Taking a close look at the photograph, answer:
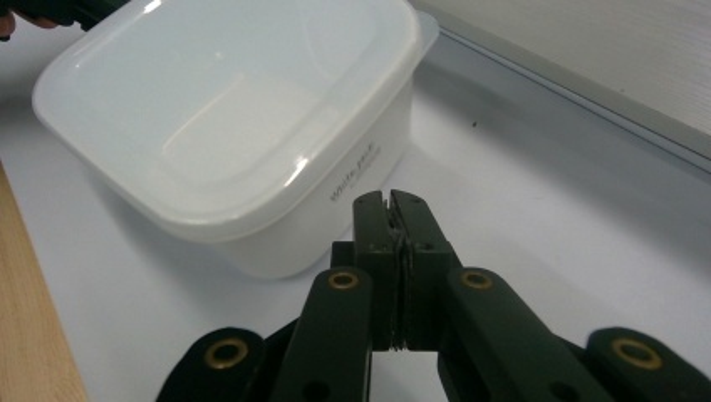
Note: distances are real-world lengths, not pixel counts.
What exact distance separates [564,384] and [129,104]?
5.64 inches

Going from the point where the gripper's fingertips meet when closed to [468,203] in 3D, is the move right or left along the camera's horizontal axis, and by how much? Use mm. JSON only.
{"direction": "right", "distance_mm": 41}

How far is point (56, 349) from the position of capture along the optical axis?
15.2 centimetres

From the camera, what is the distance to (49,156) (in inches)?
8.23

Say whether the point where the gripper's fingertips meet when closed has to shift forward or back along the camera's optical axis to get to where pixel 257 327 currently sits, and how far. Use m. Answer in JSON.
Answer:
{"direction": "forward", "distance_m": 0.033}

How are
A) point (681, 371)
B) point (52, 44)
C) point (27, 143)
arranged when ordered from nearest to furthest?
point (681, 371)
point (27, 143)
point (52, 44)

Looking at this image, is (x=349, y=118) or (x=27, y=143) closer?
(x=349, y=118)

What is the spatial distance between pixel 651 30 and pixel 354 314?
0.20 m

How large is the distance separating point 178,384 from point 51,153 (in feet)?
0.75

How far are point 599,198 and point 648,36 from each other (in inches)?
3.41

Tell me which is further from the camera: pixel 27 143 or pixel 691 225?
pixel 27 143

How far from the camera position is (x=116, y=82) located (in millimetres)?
131

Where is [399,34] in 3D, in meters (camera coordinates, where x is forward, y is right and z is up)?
(0.121, 0.015, 0.056)

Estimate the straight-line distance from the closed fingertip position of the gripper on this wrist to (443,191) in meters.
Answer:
0.06

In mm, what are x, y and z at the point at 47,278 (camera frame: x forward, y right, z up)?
(168, -143, -37)

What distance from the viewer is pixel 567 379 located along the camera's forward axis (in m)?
0.05

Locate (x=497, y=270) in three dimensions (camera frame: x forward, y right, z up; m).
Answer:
(0.143, 0.056, -0.028)

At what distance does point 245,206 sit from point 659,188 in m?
0.16

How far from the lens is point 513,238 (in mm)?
148

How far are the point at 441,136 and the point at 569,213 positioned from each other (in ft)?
0.21

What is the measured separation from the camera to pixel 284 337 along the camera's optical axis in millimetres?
63

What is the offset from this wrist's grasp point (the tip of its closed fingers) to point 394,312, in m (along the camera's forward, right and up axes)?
(-0.034, 0.000, -0.018)

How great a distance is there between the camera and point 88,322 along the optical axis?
6.13 inches

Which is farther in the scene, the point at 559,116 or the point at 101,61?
the point at 559,116

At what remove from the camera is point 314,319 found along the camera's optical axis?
6.0 centimetres

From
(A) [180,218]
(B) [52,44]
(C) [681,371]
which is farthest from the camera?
(B) [52,44]

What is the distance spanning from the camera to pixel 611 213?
147 millimetres
